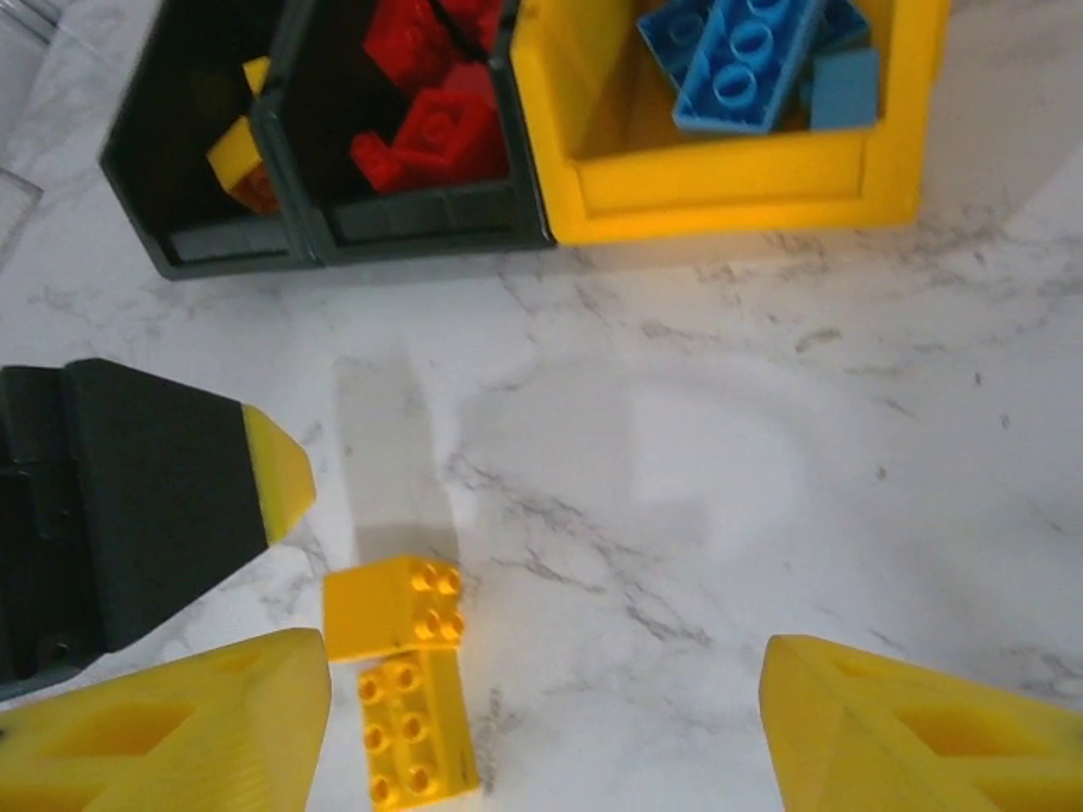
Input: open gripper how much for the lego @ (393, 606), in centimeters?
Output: approx. 3.2 centimeters
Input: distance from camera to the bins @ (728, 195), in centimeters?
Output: approx. 21.4 centimeters
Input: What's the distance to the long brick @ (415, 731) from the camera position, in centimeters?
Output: approx. 22.2 centimeters
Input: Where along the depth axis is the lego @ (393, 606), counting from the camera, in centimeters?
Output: approx. 22.9 centimeters
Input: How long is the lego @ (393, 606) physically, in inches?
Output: approx. 1.9 inches
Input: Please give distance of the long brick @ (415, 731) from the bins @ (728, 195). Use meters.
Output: approx. 0.205 meters
